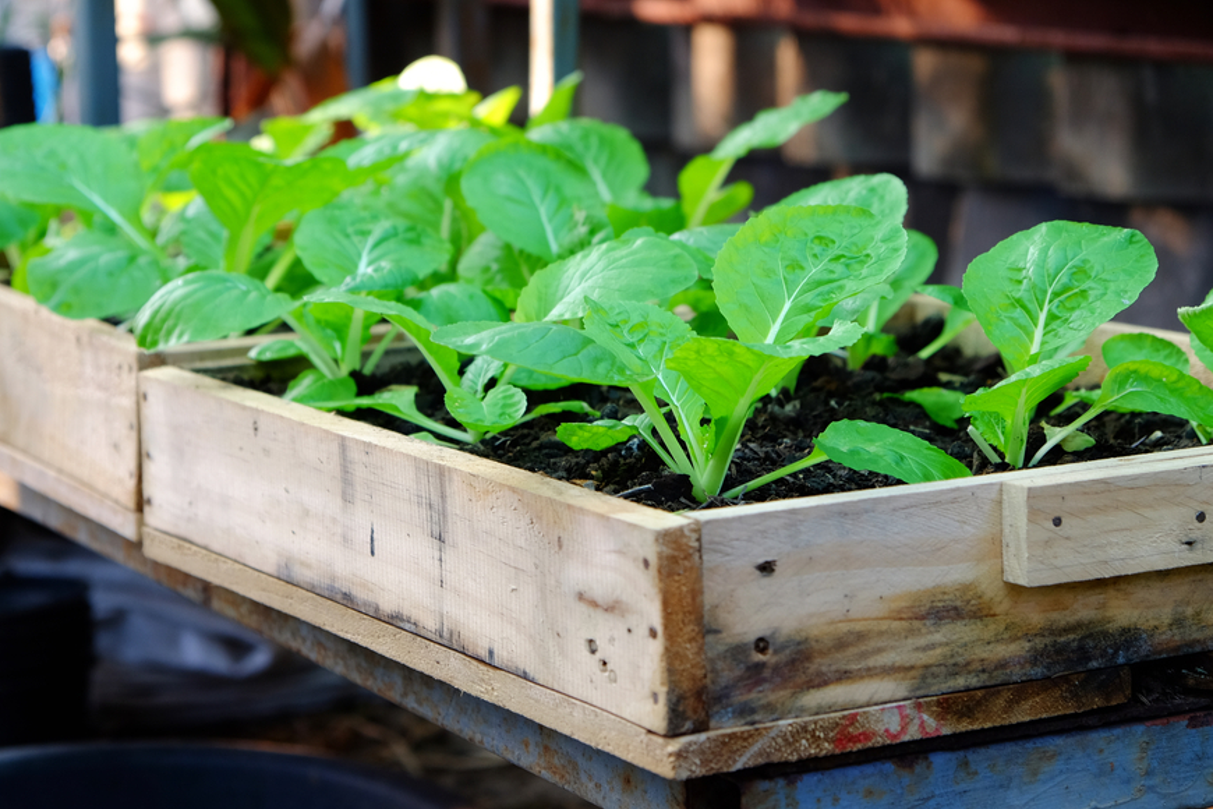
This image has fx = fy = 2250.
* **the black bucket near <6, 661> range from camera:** 8 feet
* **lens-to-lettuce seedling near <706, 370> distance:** 4 feet
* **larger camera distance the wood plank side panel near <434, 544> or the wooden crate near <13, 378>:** the wooden crate
